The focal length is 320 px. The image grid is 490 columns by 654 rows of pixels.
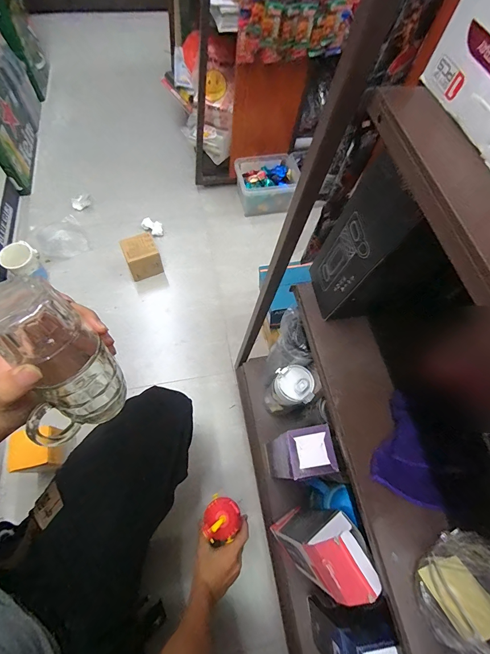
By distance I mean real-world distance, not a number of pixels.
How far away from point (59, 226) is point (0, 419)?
36.32 inches

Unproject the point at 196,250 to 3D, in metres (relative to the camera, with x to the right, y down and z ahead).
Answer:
(-0.173, -0.265, 1.123)

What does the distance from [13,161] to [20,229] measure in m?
0.210

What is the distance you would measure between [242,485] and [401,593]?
19.92 inches

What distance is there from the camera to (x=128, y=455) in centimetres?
53.6

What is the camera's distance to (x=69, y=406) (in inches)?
11.62

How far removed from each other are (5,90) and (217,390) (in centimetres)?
117.5

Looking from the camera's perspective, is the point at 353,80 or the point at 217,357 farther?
the point at 217,357

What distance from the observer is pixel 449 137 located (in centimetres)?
25.0

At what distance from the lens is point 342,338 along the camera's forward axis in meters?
0.463

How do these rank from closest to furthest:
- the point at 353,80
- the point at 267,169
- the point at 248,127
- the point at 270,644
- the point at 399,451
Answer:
the point at 353,80 → the point at 399,451 → the point at 270,644 → the point at 248,127 → the point at 267,169

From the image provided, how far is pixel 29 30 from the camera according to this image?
1.297 metres

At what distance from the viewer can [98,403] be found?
31.8 cm

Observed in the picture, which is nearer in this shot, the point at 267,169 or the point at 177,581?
the point at 177,581

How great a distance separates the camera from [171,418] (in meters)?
0.585

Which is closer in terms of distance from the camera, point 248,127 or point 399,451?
point 399,451

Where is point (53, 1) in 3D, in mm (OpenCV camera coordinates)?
(-842, -1428, 1421)

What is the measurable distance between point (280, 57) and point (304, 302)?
2.470 ft

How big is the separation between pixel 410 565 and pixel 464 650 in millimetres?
70

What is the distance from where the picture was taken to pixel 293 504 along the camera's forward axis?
64.3 centimetres

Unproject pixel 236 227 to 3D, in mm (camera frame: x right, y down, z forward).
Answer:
(-33, -359, 1175)

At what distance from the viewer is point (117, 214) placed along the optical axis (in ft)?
3.742

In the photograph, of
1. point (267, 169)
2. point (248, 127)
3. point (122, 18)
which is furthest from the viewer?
point (122, 18)
